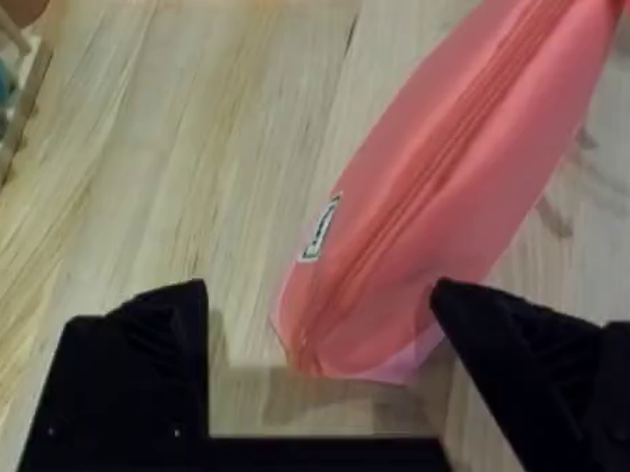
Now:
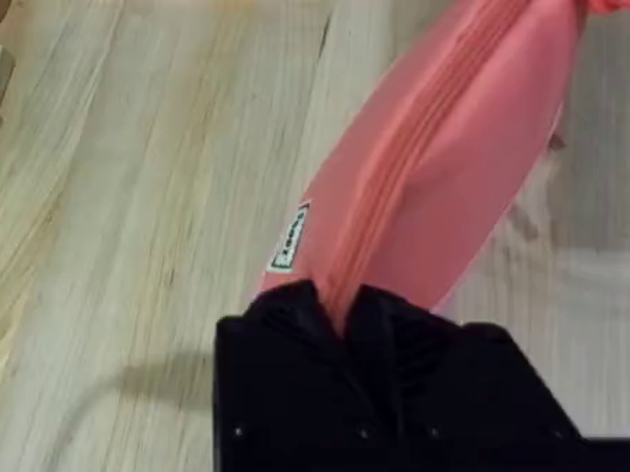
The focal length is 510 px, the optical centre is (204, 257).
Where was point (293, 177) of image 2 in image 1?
[316, 168]
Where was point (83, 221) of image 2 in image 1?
[112, 206]
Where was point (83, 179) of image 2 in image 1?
[113, 166]
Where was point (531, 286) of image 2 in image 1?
[549, 279]
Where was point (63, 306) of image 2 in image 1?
[91, 285]
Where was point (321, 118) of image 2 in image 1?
[346, 112]
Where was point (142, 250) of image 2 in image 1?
[168, 234]
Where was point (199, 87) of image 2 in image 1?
[228, 81]
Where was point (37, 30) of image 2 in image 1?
[74, 24]
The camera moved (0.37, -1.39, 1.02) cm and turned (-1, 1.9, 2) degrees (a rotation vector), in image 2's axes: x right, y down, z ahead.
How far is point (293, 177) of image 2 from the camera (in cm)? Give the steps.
Match in image 1: (316, 168)
Lens distortion: small
With the camera's turn undone = (316, 168) rotated by (1, -1.9, -2) degrees = (295, 156)
Parallax in y = 156 - 177 = -21 px
Pixels from centre = 156 - 257 = -101 px
Depth = (focal length * move down - pixels from centre * move ahead) / parallax = (510 * (-1.39) - (-101) * 1.02) / (-21) = (-708.9 - (-103.02)) / (-21) = -605.88 / (-21) = 28.9 cm
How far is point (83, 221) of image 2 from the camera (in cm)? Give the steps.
Match in image 1: (112, 206)
Lens distortion: small
With the camera's turn undone = (112, 206) rotated by (1, -1.9, -2) degrees = (92, 200)
Parallax in y = 200 - 221 = -21 px
Pixels from centre = 200 - 257 = -57 px
Depth = (focal length * move down - pixels from centre * move ahead) / parallax = (510 * (-1.39) - (-57) * 1.02) / (-21) = (-708.9 - (-58.14)) / (-21) = -650.76 / (-21) = 31.0 cm
